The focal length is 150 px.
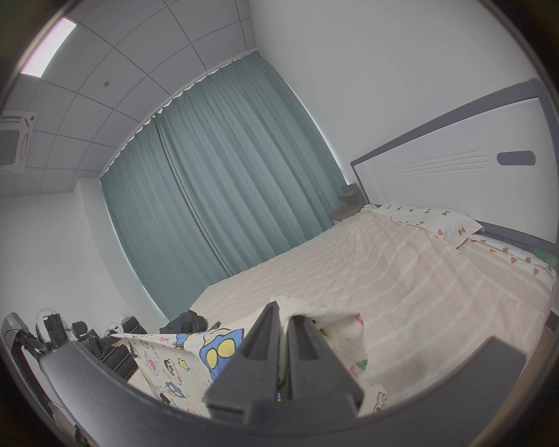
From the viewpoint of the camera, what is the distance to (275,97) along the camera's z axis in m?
1.470

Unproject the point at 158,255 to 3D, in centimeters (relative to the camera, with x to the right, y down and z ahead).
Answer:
(-172.9, 46.8, 177.1)

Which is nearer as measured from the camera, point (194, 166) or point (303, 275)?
point (303, 275)

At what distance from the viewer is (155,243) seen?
1.742 metres

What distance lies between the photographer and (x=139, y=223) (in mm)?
1699

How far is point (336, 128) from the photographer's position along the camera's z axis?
117.3cm

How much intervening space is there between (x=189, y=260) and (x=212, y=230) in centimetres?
55.3

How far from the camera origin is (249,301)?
2.868 ft

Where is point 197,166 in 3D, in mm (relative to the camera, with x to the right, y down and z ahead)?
(-966, -675, 1594)

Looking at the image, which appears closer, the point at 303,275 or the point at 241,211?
the point at 303,275

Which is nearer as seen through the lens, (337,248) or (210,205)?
(337,248)

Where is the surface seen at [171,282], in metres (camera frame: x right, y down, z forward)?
(-1.570, 0.862, 1.833)

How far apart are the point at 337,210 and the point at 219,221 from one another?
1.382m

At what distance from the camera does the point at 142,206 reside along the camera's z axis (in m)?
1.662

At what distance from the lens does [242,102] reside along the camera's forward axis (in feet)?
4.834

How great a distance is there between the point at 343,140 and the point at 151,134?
8.035ft

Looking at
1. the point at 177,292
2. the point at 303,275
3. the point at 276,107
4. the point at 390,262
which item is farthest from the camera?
the point at 177,292

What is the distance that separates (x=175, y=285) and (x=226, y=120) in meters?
2.318

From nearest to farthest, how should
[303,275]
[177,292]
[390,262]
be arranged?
1. [390,262]
2. [303,275]
3. [177,292]

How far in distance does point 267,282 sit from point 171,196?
161.1cm

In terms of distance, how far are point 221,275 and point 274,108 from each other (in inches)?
83.49

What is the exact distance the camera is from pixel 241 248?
1.737 m

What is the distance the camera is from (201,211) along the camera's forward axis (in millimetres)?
1665
